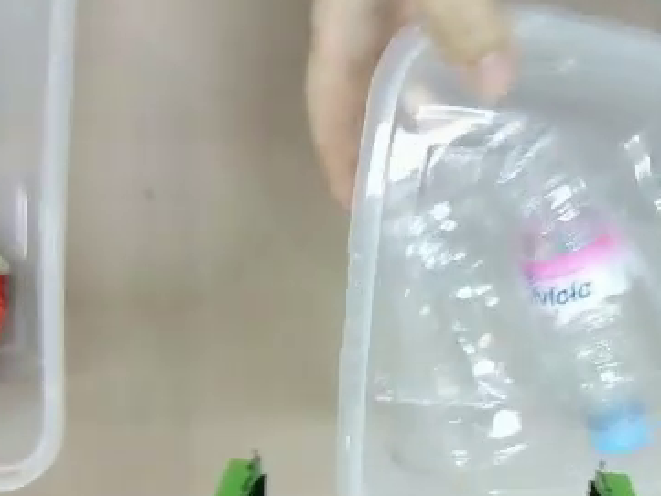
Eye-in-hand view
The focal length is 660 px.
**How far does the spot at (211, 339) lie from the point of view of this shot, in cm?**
40.4 centimetres

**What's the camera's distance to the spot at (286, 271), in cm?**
40.7 centimetres

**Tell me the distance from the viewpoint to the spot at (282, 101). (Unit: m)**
0.395 metres

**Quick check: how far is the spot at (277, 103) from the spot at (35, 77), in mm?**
151 millimetres

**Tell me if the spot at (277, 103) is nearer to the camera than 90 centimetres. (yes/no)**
Yes

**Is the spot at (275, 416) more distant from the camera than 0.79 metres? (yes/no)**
No

